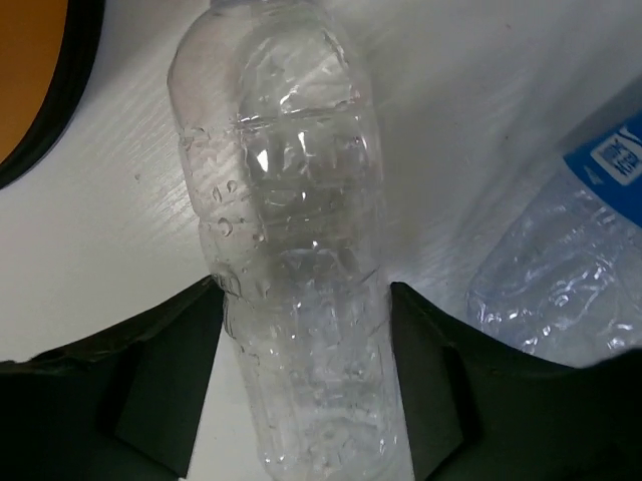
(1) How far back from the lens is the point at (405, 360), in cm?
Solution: 11.8 centimeters.
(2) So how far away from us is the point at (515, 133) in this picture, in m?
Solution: 0.149 meters.
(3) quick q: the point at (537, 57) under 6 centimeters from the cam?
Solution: No.
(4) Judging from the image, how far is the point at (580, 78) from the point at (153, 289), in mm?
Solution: 197 millimeters.
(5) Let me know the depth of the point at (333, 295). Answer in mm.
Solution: 154 millimeters.
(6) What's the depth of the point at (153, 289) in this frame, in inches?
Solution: 7.4 inches.
